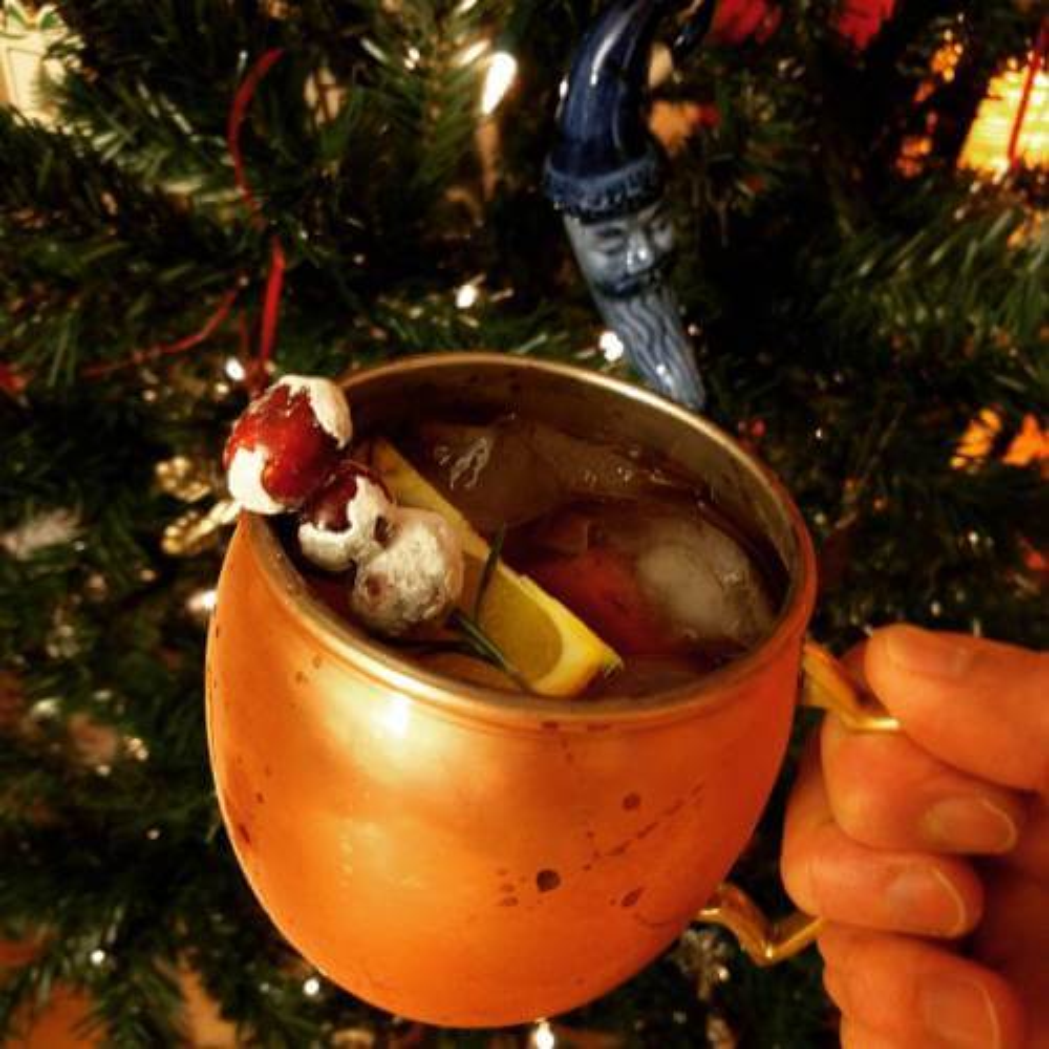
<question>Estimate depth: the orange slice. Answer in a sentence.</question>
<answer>The orange slice appears at a camera distance of 0.291 metres.</answer>
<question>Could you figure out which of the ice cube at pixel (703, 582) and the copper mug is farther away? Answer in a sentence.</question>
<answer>Comparing the copper mug and the ice cube at pixel (703, 582), the more distant object is the ice cube.</answer>
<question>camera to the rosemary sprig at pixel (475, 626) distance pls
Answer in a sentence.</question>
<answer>The rosemary sprig at pixel (475, 626) has a depth from the camera of 0.283 metres.</answer>
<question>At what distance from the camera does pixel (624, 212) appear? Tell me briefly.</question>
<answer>The distance from the camera to pixel (624, 212) is 0.344 metres.</answer>
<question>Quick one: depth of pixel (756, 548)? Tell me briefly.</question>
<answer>The distance between the lens and pixel (756, 548) is 0.315 metres.</answer>
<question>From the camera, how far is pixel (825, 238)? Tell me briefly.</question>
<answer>Pixel (825, 238) is at a depth of 0.438 metres.</answer>
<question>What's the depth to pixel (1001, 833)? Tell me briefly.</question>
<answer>Pixel (1001, 833) is at a depth of 0.356 metres.</answer>
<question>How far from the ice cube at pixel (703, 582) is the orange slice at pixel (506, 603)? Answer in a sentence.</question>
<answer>The ice cube at pixel (703, 582) lies at a distance from the orange slice at pixel (506, 603) of about 0.039 metres.</answer>
